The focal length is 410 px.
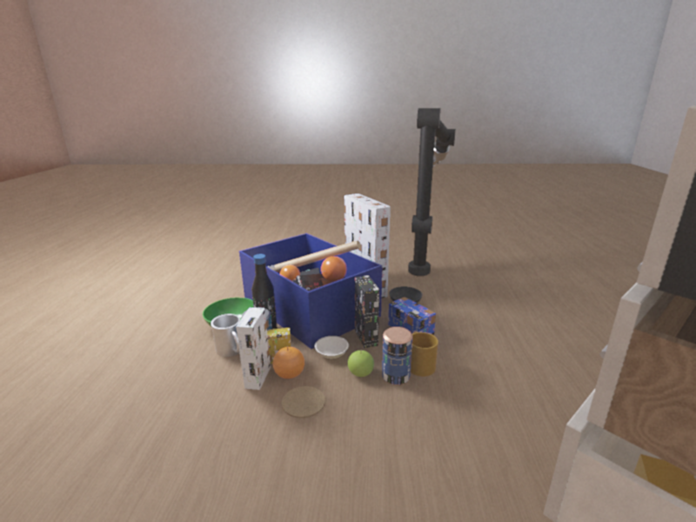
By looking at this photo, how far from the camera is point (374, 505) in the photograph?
2.227ft

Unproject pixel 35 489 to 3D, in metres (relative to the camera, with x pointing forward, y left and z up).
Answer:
(0.711, 0.546, -0.399)

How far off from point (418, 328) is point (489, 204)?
154.9cm

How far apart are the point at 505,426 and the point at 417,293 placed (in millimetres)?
554

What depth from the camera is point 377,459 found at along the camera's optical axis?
2.498ft

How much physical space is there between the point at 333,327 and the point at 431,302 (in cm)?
37.4

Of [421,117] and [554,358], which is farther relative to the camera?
[421,117]

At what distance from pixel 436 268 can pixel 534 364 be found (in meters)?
0.61

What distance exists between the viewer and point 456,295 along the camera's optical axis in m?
1.36

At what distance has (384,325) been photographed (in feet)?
3.91

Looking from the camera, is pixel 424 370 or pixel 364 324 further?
pixel 364 324

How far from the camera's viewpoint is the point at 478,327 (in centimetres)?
117.7

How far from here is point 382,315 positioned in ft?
4.09

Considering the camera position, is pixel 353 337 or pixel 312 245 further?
pixel 312 245

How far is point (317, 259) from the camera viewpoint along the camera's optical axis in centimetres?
122.3

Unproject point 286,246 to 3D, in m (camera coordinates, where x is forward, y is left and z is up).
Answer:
(1.396, 0.210, 0.049)

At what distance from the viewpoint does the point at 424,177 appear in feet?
4.49
